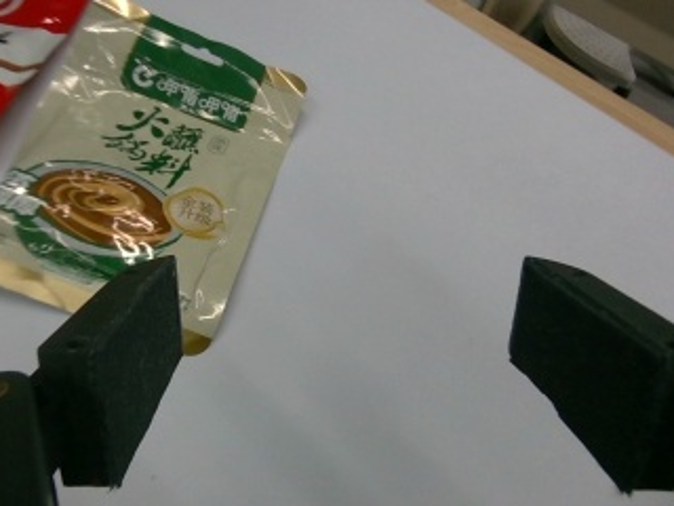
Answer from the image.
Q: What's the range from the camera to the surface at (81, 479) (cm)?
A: It's roughly 6.4 centimeters from the lens.
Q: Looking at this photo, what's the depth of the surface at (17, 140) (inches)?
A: 8.5 inches, roughly.
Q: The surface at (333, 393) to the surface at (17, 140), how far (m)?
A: It comes to 0.197 meters.
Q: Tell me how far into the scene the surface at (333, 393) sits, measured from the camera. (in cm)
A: I'd say 18.8 centimeters.
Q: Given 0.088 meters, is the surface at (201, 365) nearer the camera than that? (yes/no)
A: no
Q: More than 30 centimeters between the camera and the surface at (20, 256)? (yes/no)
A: no
